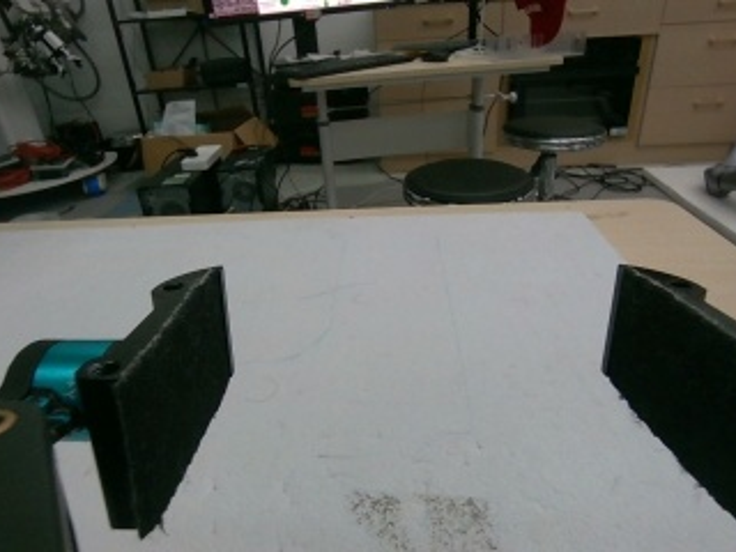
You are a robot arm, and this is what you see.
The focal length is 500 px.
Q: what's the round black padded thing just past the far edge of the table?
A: a stool seat
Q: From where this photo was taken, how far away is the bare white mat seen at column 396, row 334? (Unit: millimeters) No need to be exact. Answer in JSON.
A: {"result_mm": 283}
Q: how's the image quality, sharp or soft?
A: a bit soft and grainy
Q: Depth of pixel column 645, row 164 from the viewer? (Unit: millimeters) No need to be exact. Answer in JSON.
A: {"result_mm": 2547}
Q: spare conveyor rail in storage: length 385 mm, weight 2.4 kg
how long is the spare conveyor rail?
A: 385 mm
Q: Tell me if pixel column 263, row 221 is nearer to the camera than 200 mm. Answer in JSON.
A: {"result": false}
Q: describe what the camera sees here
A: Two dark gripper fingers are open over an empty white-covered table, with stools, a desk, shelving and drawers in the room behind.
